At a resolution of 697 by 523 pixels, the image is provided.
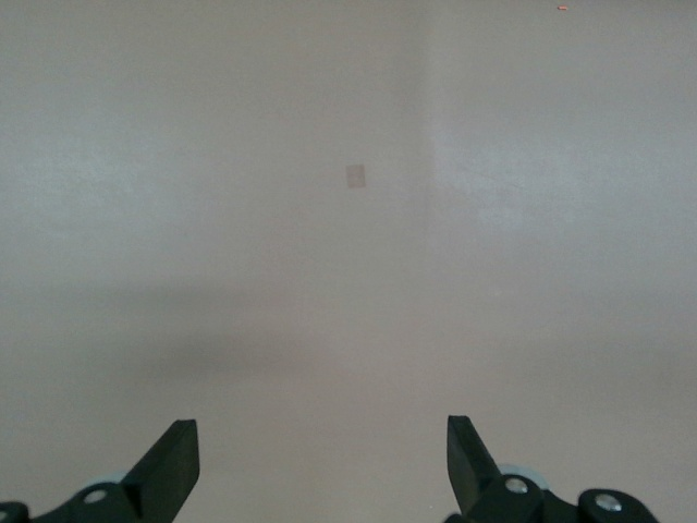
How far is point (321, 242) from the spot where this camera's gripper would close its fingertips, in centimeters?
40.5

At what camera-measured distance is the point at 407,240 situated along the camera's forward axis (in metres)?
0.559

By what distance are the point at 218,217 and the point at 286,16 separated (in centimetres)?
26.9

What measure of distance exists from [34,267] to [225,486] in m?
0.392

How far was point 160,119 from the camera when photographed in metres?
0.538

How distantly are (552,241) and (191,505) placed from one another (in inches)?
24.31

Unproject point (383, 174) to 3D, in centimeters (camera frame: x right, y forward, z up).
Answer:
(4.2, 55.1, 11.9)

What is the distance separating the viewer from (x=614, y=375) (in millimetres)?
581

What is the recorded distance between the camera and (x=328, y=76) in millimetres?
538

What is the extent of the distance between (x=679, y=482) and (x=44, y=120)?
3.259 ft

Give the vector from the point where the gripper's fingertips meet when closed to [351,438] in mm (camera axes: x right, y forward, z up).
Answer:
(9, 419, -176)

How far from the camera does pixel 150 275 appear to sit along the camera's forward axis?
0.556 meters

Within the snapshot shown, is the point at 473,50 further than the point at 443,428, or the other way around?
the point at 443,428

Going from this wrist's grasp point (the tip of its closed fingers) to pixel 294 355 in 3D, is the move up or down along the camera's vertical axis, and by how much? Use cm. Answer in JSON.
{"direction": "down", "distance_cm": 5.9}

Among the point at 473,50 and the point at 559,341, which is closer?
the point at 473,50

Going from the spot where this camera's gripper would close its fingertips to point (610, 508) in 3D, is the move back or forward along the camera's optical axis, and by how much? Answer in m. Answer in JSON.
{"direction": "back", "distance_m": 0.072}

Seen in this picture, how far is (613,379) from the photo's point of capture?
582 millimetres

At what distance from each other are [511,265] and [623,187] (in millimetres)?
181

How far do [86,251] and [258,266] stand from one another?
0.745ft

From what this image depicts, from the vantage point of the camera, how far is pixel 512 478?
0.105m

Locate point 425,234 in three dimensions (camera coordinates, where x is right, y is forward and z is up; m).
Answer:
(0.097, 0.559, 0.042)

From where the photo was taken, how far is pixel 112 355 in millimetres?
565

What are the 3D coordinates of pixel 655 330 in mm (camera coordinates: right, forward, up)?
(418, 577, -89)

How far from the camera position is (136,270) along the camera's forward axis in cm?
55.5

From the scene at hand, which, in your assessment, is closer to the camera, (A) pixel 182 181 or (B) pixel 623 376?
(A) pixel 182 181
